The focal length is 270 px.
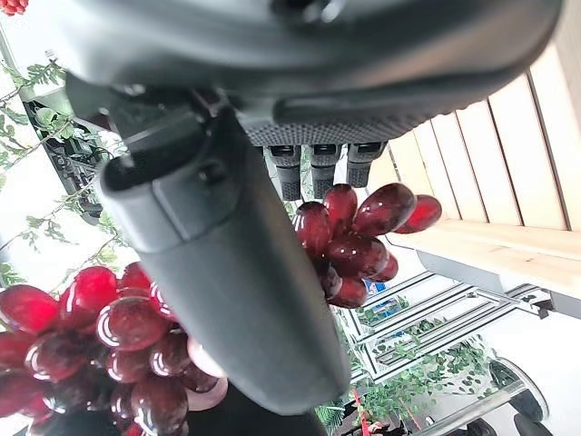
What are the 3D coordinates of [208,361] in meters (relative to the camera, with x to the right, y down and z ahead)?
(-0.032, 0.054, 0.107)

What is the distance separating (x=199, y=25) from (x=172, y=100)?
0.046 ft

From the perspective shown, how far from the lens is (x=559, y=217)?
1.170ft

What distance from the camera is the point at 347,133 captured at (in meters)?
0.081

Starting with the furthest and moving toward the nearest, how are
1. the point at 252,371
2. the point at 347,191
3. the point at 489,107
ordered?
the point at 489,107 → the point at 347,191 → the point at 252,371

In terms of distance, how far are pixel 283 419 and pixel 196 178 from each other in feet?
0.535

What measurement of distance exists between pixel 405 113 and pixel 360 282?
0.066m

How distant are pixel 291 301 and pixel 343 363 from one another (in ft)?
0.112

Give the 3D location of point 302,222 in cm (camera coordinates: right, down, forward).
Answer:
(0.5, -0.1, 10.2)

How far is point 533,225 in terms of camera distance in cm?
39.1

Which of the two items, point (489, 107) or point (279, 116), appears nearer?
point (279, 116)

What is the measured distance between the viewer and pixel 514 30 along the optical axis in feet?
0.158

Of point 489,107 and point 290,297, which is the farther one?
point 489,107

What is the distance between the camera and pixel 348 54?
1.90 inches

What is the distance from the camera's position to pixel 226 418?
0.145m

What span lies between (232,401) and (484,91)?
0.560 feet

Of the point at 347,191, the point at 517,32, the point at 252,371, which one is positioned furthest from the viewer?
the point at 347,191

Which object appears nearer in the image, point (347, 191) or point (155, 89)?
point (155, 89)

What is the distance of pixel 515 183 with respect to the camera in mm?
409

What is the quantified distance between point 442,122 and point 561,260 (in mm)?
303

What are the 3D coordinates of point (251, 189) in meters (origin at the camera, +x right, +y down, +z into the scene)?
(-0.009, -0.008, 0.060)

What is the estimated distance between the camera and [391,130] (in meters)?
0.079

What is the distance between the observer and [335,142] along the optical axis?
3.58 inches
